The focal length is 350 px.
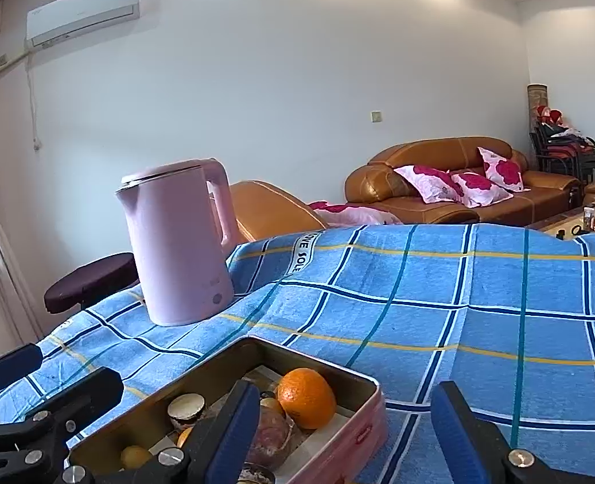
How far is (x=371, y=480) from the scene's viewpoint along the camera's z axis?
0.181 meters

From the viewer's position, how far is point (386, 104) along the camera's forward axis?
2.745 meters

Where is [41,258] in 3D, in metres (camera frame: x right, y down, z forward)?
(-1.714, 0.026, 1.889)

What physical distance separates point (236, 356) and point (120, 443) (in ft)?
0.434

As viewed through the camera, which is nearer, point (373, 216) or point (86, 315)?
point (86, 315)

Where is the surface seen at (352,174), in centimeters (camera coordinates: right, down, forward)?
(41.1, -53.1, 268.3)

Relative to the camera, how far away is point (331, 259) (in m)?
0.482

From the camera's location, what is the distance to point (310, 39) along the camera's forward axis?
2.409 m

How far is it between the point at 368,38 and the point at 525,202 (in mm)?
1839

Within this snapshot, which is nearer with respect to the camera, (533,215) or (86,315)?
(86,315)

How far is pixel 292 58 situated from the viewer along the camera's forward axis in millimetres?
2388

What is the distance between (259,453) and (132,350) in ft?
0.969

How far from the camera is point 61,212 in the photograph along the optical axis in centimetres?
192.8

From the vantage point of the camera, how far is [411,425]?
21.8cm

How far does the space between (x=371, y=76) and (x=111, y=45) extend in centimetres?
200.5

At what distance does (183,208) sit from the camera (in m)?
0.448

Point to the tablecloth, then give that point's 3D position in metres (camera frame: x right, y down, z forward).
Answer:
(569, 388), at (0.214, 0.110, 0.199)

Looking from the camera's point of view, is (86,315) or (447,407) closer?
(447,407)
